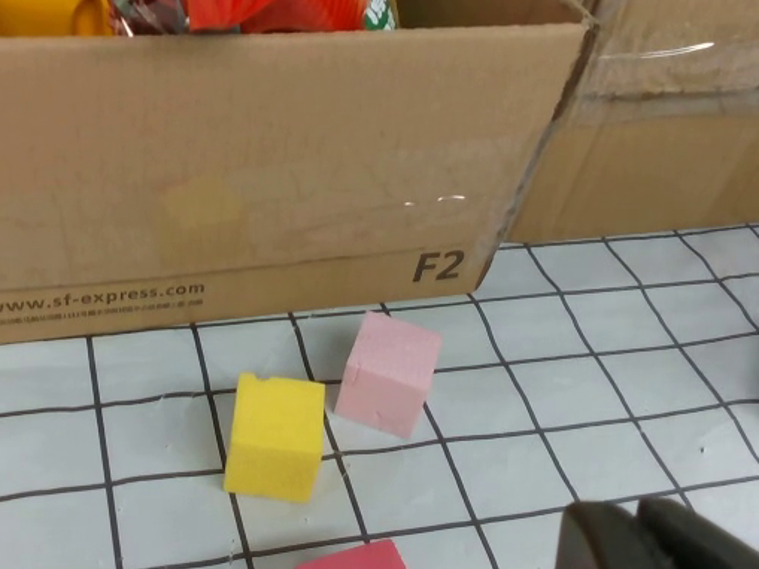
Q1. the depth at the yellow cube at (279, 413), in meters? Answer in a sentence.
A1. Measured from the camera, the yellow cube at (279, 413) is 0.368 meters away.

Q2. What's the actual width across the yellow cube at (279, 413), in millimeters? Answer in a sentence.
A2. The real width of the yellow cube at (279, 413) is roughly 37 millimeters.

